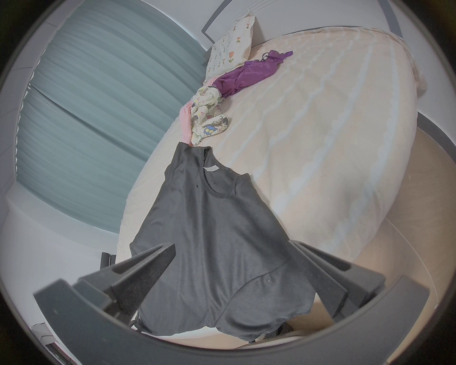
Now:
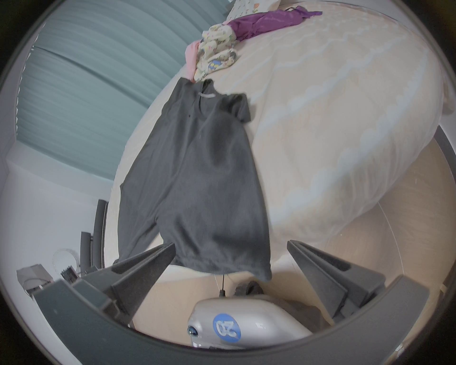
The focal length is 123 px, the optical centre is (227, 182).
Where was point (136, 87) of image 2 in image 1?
[132, 141]
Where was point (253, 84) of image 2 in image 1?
[252, 157]
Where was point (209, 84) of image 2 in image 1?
[209, 152]
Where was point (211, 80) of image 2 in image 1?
[209, 148]
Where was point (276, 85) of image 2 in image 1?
[274, 162]
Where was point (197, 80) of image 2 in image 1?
[194, 144]
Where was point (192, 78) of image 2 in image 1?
[190, 142]
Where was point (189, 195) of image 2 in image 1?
[219, 270]
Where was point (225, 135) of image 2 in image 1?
[242, 219]
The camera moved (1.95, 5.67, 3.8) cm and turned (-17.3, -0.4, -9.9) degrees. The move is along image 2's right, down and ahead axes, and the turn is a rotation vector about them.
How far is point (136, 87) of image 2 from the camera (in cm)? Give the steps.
In image 1: (132, 141)
Lens distortion: too large to triangulate
Depth ≈ 101.2 cm
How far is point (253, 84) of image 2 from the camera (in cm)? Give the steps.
In image 1: (252, 157)
Lens distortion: too large to triangulate
Depth ≈ 16.4 cm
